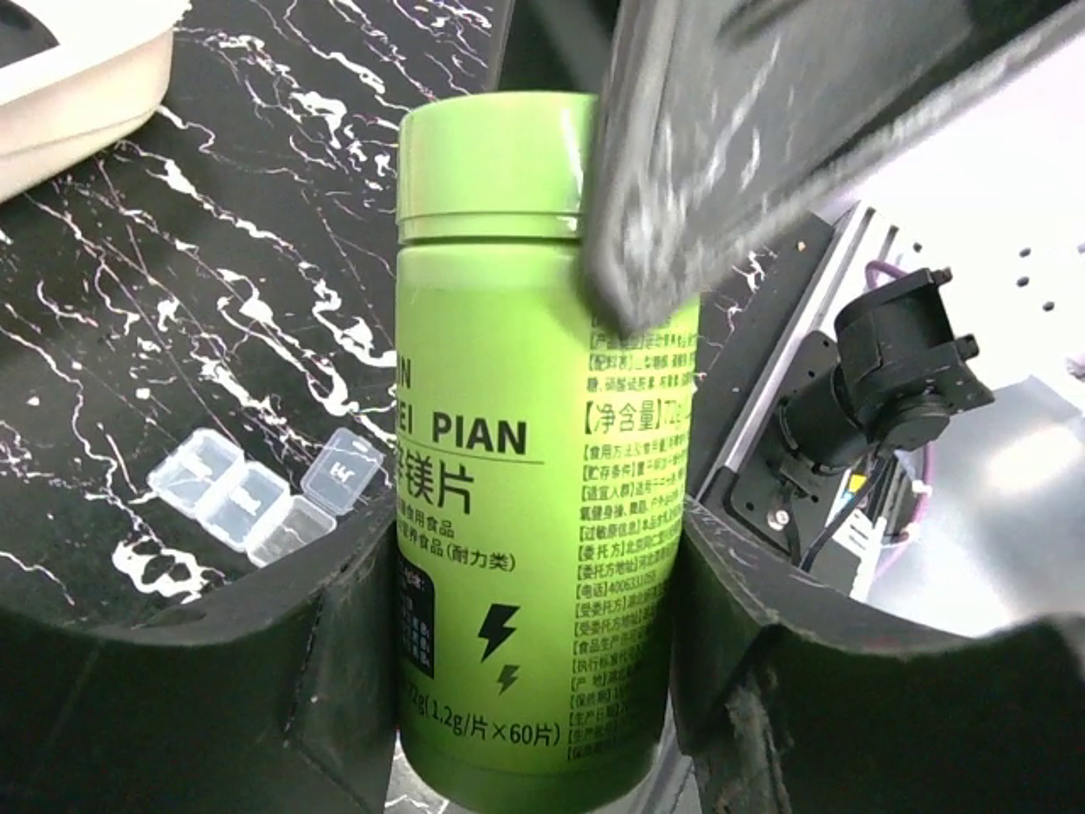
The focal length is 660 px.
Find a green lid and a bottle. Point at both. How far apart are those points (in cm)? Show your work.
Green lid: pixel (492, 161), depth ~ 8.5 cm
Bottle: pixel (545, 424), depth ~ 9.0 cm
Difference across the image ~ 3.5 cm
Depth difference = 9.0 - 8.5 = 0.5 cm
Distance = sqrt(difference across the image**2 + depth difference**2) = sqrt(3.5**2 + 0.5**2) = 3.5 cm
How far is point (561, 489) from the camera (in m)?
0.092
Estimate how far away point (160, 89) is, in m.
0.410
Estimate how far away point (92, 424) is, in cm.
33.7
